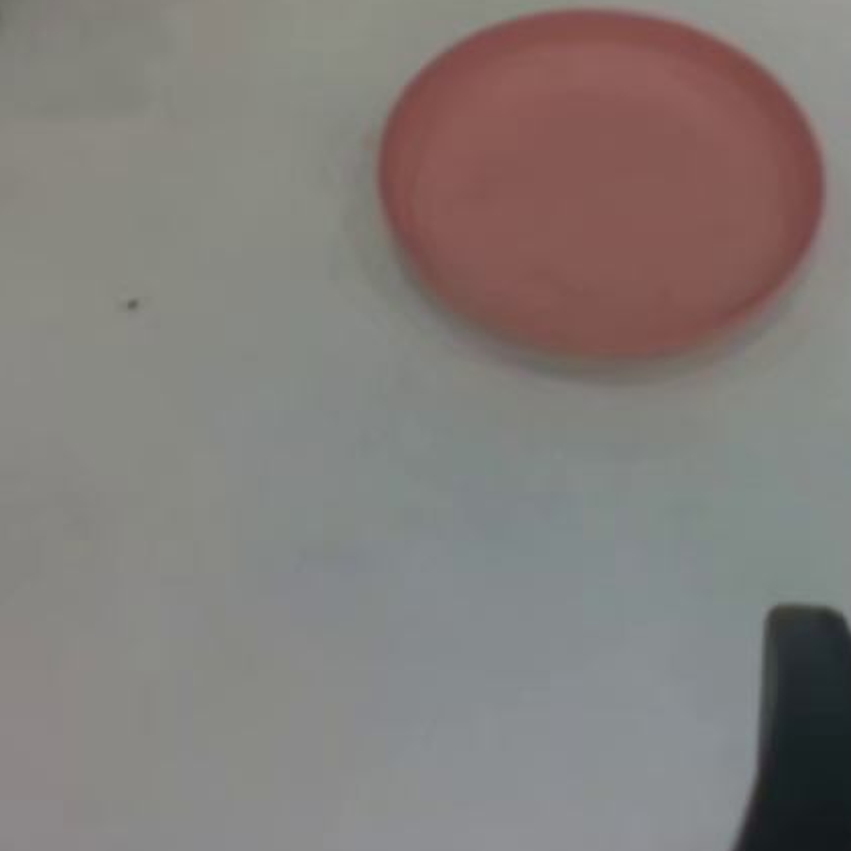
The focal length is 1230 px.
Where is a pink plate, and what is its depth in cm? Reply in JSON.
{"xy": [604, 179], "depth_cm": 56.4}
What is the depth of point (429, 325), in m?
0.526
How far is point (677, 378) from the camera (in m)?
0.516
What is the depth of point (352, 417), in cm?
50.3
